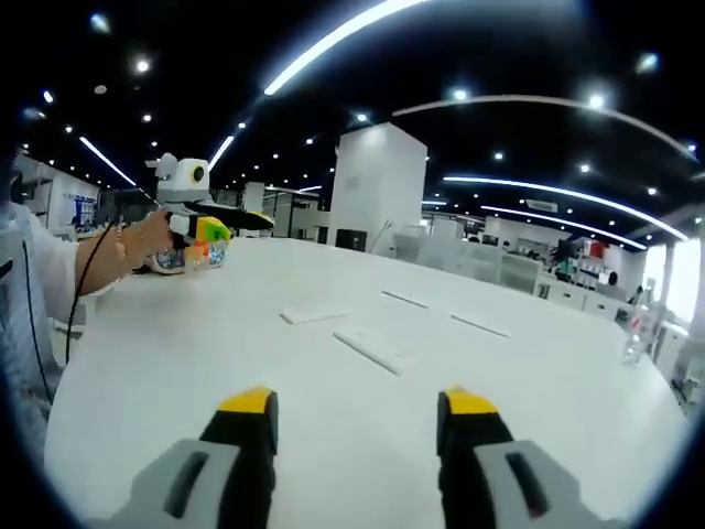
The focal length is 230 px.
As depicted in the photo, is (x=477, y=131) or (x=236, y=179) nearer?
(x=477, y=131)

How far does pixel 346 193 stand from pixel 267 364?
3284mm

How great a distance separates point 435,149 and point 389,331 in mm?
4273

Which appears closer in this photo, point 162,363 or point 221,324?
point 162,363

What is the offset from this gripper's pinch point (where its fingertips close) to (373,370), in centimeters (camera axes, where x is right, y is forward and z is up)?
(0.8, 9.2, -3.4)

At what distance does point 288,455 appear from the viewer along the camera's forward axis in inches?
4.30

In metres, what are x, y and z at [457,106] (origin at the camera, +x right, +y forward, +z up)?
(1.325, 2.145, 2.268)

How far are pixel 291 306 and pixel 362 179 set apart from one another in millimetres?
2969

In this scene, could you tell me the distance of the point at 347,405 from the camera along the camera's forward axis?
0.548 feet

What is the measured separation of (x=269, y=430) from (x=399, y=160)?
332.0 cm

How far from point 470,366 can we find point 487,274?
0.983 metres

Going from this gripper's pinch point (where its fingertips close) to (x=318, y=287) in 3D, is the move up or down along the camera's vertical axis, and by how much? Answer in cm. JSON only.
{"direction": "up", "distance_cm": 4.3}

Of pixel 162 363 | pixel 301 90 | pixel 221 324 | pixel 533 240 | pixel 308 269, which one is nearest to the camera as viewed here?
pixel 162 363

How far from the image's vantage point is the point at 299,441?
0.123 m

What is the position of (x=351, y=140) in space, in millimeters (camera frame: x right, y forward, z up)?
(-48, 3022, 2116)

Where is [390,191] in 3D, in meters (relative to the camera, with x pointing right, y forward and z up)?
(0.466, 2.879, 1.193)

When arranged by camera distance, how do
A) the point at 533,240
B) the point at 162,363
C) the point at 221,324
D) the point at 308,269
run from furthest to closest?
the point at 533,240, the point at 308,269, the point at 221,324, the point at 162,363

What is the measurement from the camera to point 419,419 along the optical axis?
15.5 cm

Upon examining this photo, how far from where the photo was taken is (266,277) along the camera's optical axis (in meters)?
0.532

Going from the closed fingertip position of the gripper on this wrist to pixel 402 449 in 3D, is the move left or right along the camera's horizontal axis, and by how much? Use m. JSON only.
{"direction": "right", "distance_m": 0.021}

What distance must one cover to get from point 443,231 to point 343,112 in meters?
2.308

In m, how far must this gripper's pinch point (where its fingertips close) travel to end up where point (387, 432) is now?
0.055

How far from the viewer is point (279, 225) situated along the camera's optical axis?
5.239 meters

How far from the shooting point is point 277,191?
17.176 feet

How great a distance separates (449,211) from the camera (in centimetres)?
500.8

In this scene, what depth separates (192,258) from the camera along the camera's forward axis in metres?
0.427

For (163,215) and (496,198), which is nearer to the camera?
(163,215)
